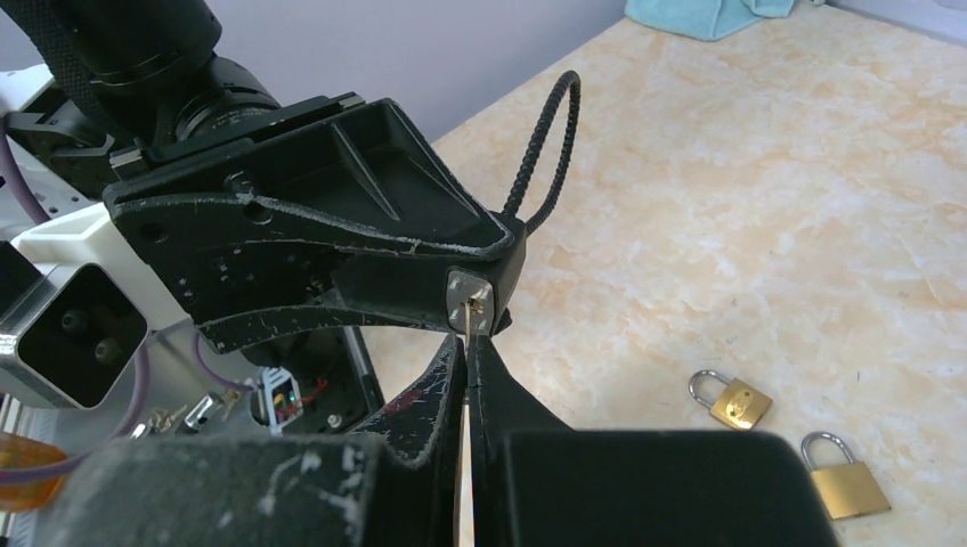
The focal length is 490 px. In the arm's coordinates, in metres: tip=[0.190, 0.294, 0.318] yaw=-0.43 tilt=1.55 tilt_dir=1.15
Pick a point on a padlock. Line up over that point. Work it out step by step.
Padlock: at (847, 487)
Where the gripper would land: (615, 540)
Gap right in the image ~ 0.162 m
Gap up in the image ~ 0.018 m
Image right, in the arm's axes = (cos(yaw), sin(yaw)) = (cos(-0.43), sin(-0.43)) = (0.909, -0.417)
Image up, in the arm's axes = (-sin(yaw), cos(yaw)) = (0.417, 0.909)
Move = gap right * image right + gap up * image up = 0.162 * (0.909, -0.417) + 0.018 * (0.417, 0.909) = (0.155, -0.051) m
Target = tip + move = (0.190, 0.294) + (0.155, -0.051) = (0.345, 0.243) m
Length of the move = sqrt(0.155**2 + (-0.051)**2) = 0.163 m
Lined up before the move (within 0.02 m)? 0.163 >= 0.02, so no
